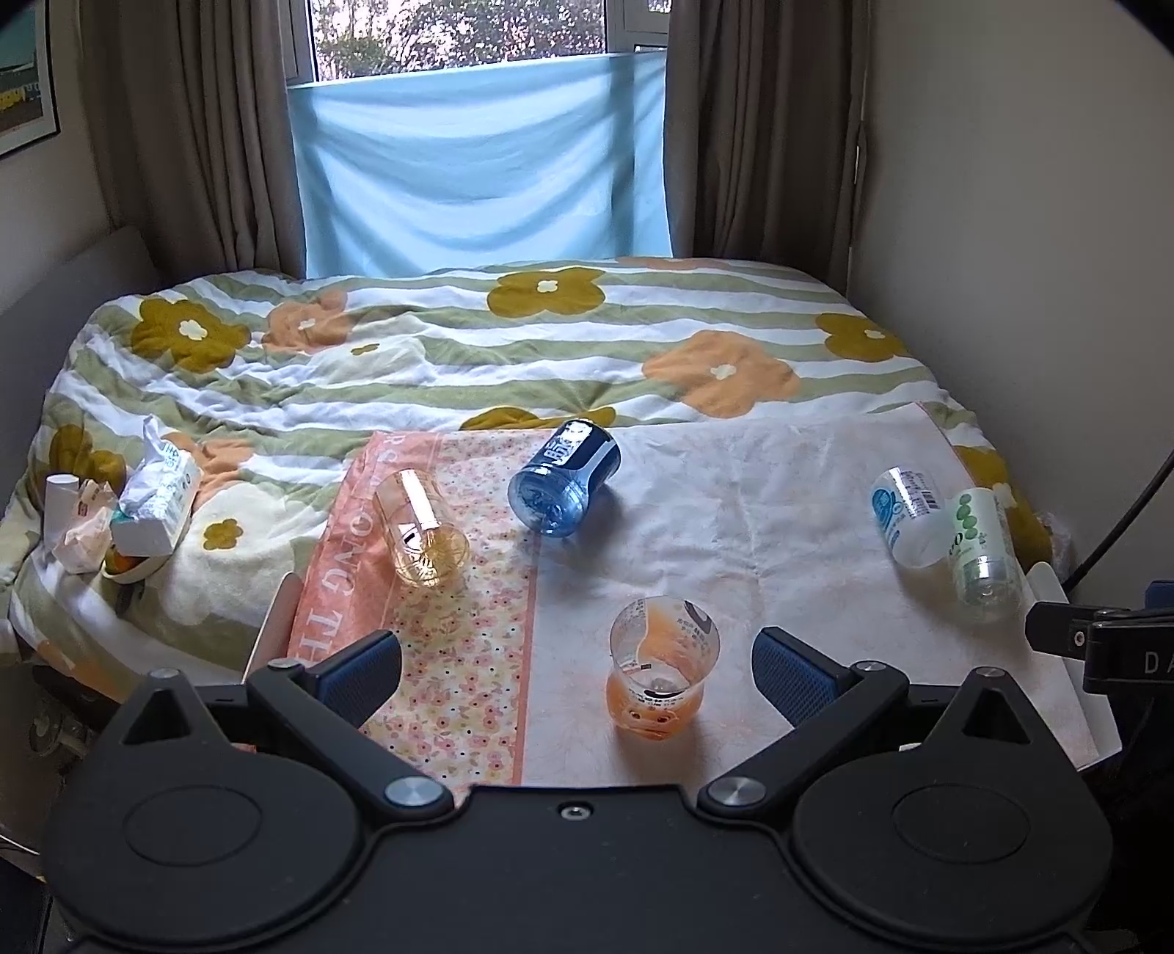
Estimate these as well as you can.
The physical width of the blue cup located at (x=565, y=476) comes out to 5.7 centimeters.
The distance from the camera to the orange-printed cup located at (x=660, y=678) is 27.0 centimeters.
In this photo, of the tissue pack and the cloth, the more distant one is the tissue pack.
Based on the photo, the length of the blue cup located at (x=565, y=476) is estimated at 10.1 centimeters.
